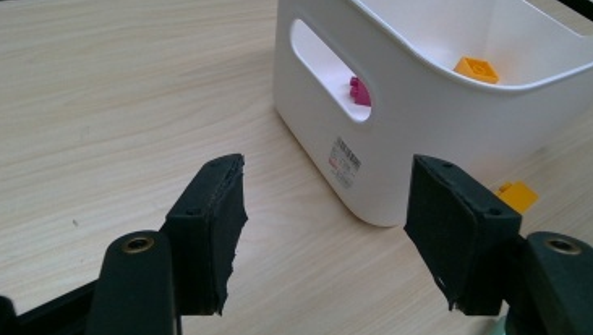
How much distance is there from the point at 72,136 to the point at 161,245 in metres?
0.259

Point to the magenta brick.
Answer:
(358,91)

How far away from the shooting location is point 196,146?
287 millimetres

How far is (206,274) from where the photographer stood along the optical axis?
2.97 inches

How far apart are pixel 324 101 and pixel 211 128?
116 millimetres

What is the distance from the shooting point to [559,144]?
34.9cm

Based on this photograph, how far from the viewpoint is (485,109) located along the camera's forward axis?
0.493 feet

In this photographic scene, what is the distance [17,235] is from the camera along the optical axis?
0.742 ft

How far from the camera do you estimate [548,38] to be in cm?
32.0

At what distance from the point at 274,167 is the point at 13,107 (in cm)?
21.9

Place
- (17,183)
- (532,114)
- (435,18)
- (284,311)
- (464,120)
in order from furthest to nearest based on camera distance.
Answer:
(435,18)
(17,183)
(284,311)
(532,114)
(464,120)

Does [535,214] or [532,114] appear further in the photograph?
[535,214]

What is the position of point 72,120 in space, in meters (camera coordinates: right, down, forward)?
(-0.183, -0.038, 0.285)

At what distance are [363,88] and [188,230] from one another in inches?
11.22

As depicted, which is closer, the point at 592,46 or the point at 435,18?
the point at 592,46

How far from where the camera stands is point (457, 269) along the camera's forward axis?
0.250ft

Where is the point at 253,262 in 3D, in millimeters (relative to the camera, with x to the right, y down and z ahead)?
(-29, 64, 236)

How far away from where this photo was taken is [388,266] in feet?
0.812
